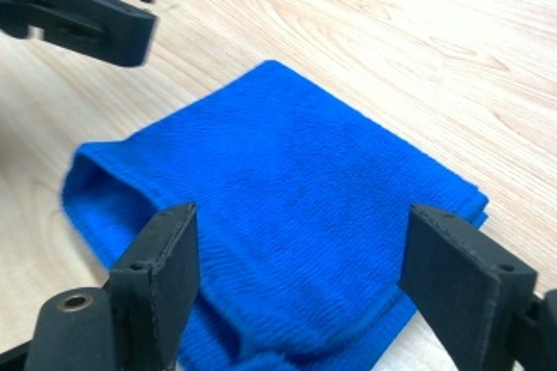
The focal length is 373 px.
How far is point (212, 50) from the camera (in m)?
0.28
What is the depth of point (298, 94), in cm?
19.5
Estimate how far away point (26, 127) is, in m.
0.24
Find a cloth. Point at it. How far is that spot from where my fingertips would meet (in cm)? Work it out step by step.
Where the fingertips would meet: at (298, 226), depth ≈ 11.2 cm
Cloth: at (284, 195), depth ≈ 17.3 cm
Forward = object depth - fingertip depth = 17.3 - 11.2 = 6.1 cm
Right of the fingertips ≈ -0.2 cm
Down from the fingertips ≈ -1.1 cm
Straight-line distance = √(forward² + right² + down²) = √(6.1² + (-0.2)² + (-1.1)²) = 6.2 cm
